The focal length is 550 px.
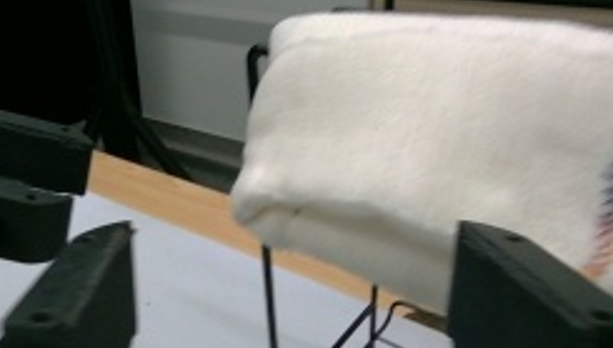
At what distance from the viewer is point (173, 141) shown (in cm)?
199.1

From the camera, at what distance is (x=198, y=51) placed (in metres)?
1.808

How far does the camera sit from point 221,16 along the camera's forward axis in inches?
66.95

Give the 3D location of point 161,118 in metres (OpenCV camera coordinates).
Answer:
(-0.555, -0.209, 2.044)

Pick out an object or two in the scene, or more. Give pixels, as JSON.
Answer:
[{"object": "white towel", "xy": [519, 133]}]

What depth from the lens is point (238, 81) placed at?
5.831ft

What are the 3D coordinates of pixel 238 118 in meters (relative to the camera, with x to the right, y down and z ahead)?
(-0.233, -0.185, 1.849)

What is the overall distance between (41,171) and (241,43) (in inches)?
62.17

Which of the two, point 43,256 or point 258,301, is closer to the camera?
point 43,256

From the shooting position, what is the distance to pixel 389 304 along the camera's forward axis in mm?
471

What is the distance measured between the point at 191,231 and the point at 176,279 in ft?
0.319

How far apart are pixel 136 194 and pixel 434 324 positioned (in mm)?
374

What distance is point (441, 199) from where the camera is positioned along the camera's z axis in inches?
6.15

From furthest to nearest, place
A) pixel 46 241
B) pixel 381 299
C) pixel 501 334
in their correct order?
pixel 381 299 > pixel 46 241 > pixel 501 334

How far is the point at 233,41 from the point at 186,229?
124.3 centimetres

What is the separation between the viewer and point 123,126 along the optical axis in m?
1.734

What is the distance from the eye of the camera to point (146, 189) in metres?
0.647

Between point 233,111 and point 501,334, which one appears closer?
point 501,334
